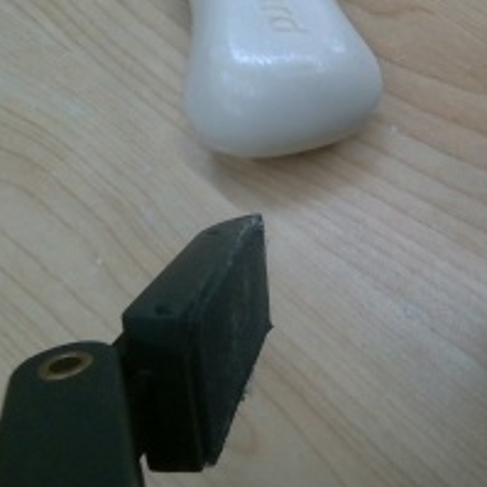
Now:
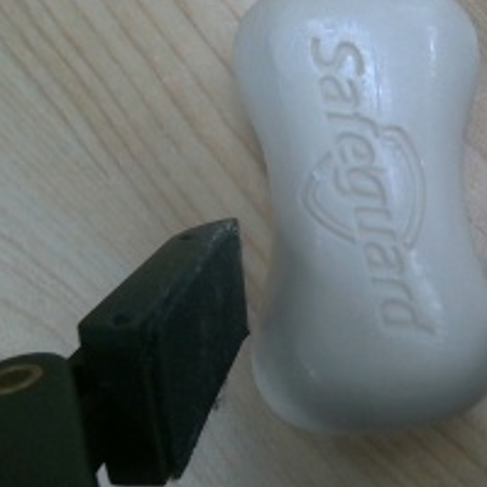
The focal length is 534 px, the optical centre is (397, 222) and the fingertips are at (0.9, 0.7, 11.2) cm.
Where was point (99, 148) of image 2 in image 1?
[63, 36]
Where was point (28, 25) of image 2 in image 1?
out of view
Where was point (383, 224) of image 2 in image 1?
out of view
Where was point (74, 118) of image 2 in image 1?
[44, 20]
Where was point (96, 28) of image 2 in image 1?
out of view
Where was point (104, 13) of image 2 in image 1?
out of view
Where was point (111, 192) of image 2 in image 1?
[72, 60]
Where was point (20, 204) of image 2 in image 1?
[0, 77]
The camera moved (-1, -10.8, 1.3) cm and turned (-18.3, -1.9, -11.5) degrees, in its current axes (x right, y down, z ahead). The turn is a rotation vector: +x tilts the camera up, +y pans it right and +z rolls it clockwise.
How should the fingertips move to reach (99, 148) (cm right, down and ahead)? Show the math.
In image 1: (63, 36)
Lens distortion: small
Corrected for the turn = (63, 36) rotated by (18.3, 1.9, 11.5) degrees = (90, -260)
Shift in y = -260 - 148 = -408 px
Pixels from centre = -260 - 222 = -482 px
Depth = (focal length * move down - pixels from centre * move ahead) / shift = (534 * (-10.8) - (-482) * 1.3) / (-408) = (-5767.2 - (-626.6)) / (-408) = -5140.6 / (-408) = 12.6 cm
Right of the camera = (x - centre x) * depth / focal length = (99 - 397) * 12.6 / 534 = -7.0 cm
Down from the camera = (y - centre y) * depth / focal length = (148 - 222) * 12.6 / 534 = -1.7 cm
Offset = (right, down, depth) - fingertips = (-7.0, -1.7, 12.6) - (0.9, 0.7, 11.2) = (-7.9, -2.4, 1.4) cm
Is that point where the fingertips would close? no
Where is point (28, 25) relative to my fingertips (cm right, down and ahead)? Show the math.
In image 1: out of view, so can't triangulate
Estimated depth ~ 12.5 cm
Right of the camera ~ -8.8 cm
Down from the camera ~ -4.7 cm
Offset = (right, down, depth) - fingertips = (-8.8, -4.7, 12.5) - (0.9, 0.7, 11.2) = (-9.7, -5.4, 1.3) cm
Is that point where the fingertips would close? no
